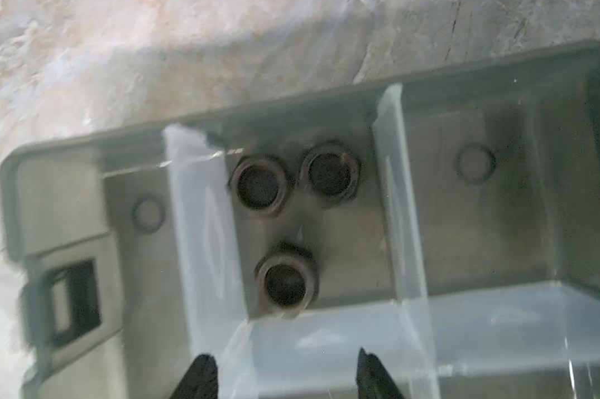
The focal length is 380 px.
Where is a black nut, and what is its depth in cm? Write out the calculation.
Position in the image: (329, 165)
Edges: (307, 153), (355, 193)
Span in the image = sqrt((355 - 307)**2 + (193 - 153)**2) = 62 px
Actual span ~ 2.3 cm
Distance = focal length * actual span / span in the image = 380 * 2.3 / 62 = 14.1 cm
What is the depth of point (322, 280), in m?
0.16
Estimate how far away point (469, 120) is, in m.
0.15
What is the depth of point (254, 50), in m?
0.17
